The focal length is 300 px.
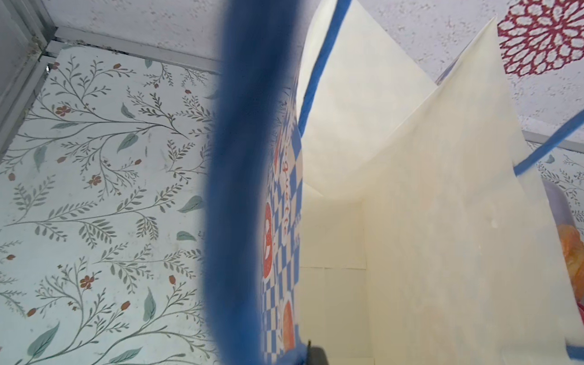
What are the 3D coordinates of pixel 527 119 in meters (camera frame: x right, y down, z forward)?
(0.464, -0.115, 0.579)

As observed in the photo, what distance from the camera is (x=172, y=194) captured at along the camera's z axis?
391mm

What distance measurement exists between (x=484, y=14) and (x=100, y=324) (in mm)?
599

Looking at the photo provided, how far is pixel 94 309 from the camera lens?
1.065ft

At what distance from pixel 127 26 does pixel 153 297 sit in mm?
381

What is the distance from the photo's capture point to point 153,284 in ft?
1.130

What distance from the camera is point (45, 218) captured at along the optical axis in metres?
0.355

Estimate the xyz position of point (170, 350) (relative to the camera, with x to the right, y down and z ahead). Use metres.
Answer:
(-0.126, 0.165, 0.320)

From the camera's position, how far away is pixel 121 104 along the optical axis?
43.4 cm

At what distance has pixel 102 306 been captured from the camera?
327 mm

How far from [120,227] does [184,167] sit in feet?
0.328

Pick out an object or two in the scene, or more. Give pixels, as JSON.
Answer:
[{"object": "blue cord handle", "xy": [246, 159]}]

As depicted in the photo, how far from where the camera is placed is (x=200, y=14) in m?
0.458

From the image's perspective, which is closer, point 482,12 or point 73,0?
point 482,12

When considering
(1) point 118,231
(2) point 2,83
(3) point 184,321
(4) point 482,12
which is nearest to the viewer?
(3) point 184,321

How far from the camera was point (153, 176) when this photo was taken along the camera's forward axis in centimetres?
39.8

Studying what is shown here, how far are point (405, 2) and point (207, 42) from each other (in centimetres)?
29.9

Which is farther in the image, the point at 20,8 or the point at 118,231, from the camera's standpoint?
the point at 20,8
